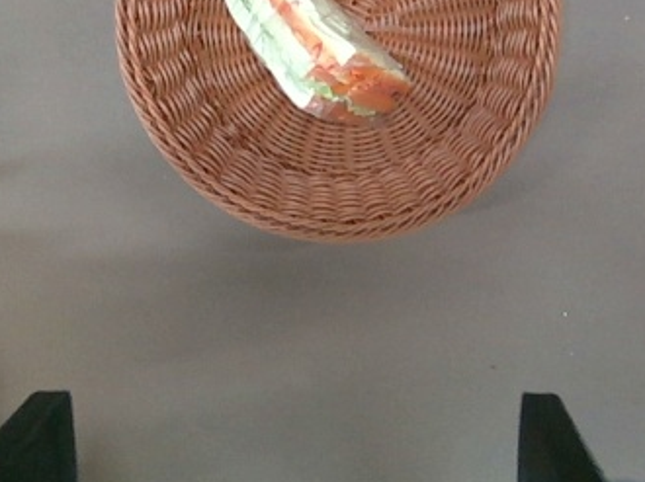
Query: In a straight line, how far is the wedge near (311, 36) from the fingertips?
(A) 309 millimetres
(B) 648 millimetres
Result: (A)
